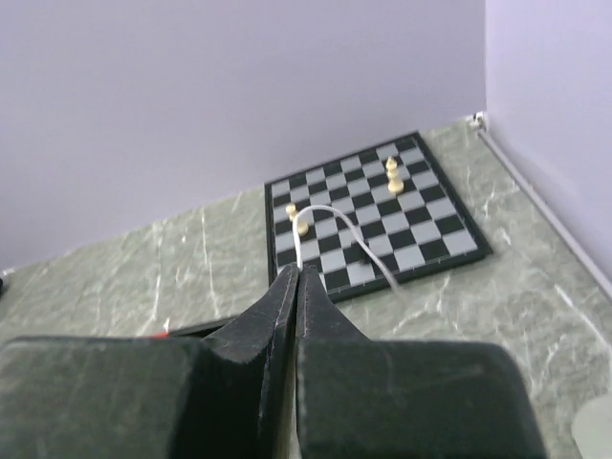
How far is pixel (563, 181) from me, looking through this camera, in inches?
Roughly 20.6 in from the viewpoint.
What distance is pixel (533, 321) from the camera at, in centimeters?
I'd say 43.9 cm.
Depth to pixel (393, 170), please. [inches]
The depth is 23.8 in.
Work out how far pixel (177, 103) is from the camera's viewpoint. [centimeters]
Roughly 66.3 cm.
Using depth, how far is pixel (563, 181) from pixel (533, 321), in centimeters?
Around 21.7 cm.
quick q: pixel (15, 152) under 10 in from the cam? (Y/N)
N
